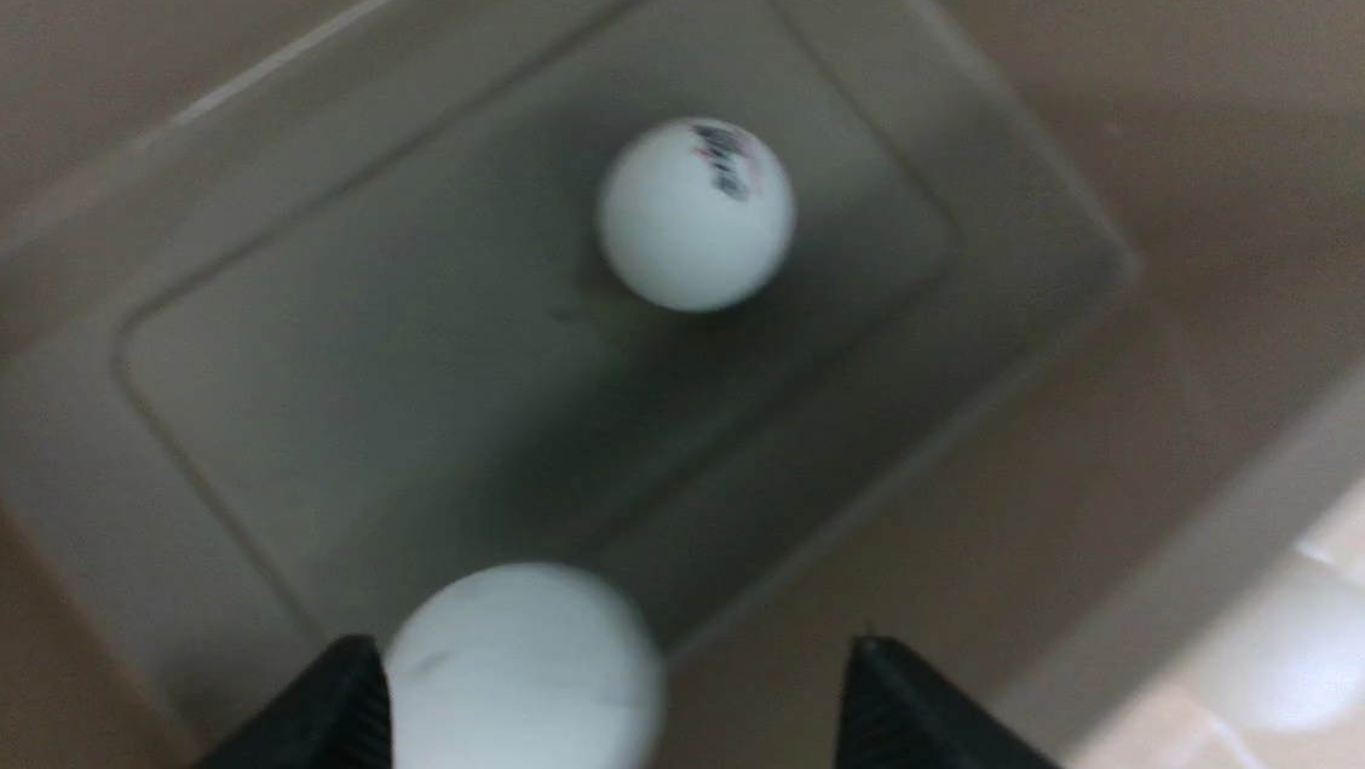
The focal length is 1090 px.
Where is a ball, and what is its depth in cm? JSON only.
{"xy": [695, 207], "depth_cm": 22.3}
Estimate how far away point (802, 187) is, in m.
0.27
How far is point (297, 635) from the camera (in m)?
0.23
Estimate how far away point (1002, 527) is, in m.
0.21
